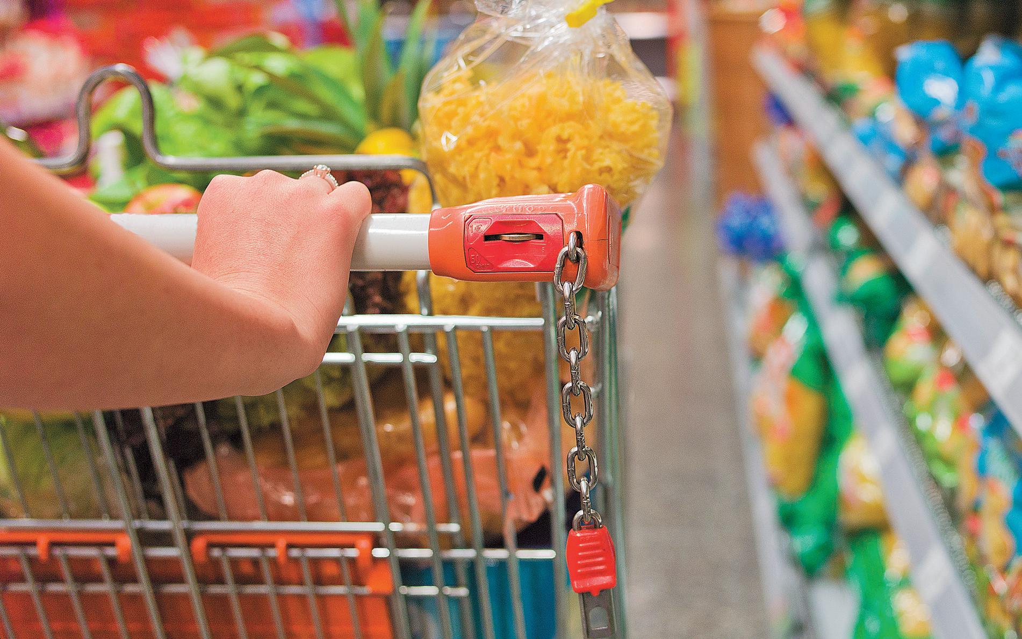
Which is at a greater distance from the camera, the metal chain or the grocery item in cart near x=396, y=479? The grocery item in cart.
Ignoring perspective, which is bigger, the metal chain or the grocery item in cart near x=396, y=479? The grocery item in cart.
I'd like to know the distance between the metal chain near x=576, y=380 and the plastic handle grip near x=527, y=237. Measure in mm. Approx. 95 millimeters.
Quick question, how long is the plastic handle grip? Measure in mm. Approx. 121 millimeters.
